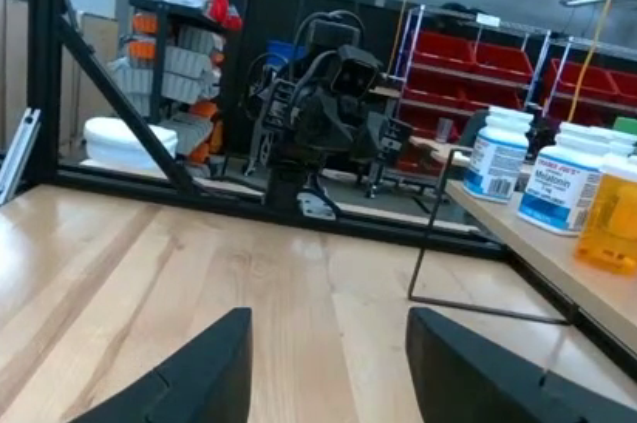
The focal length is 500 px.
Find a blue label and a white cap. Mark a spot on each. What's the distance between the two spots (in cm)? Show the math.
Blue label: at (537, 209), depth ≈ 40.1 cm
White cap: at (620, 169), depth ≈ 31.0 cm
Difference in the image plane ≈ 2.0 cm
Depth difference = 40.1 − 31.0 = 9.1 cm
Total distance = √(difference in the image plane² + depth difference²) = √(2.0² + 9.1²) = 9.3 cm
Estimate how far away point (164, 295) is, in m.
0.487
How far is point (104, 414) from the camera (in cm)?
6.1
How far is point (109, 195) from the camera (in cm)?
73.8
